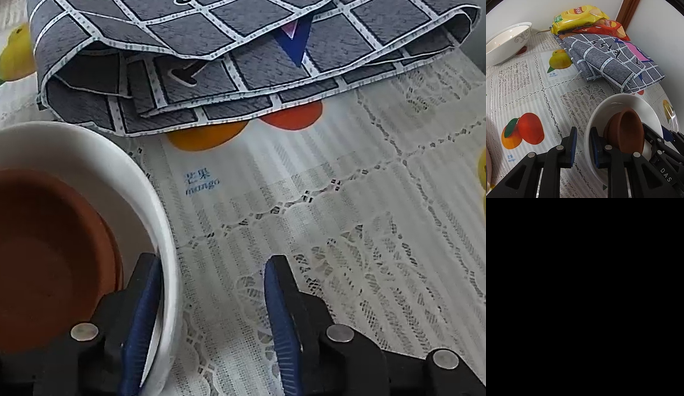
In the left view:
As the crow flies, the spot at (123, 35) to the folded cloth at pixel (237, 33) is 6 centimeters.
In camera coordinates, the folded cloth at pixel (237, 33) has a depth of 17 centimeters.
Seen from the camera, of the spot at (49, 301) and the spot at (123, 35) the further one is the spot at (123, 35).
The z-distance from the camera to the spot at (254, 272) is 15 centimeters.
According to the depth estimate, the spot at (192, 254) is 15 centimeters from the camera.
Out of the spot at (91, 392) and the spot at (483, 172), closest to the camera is the spot at (91, 392).
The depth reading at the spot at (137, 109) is 16 centimeters.
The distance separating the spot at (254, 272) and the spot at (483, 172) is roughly 13 centimeters.
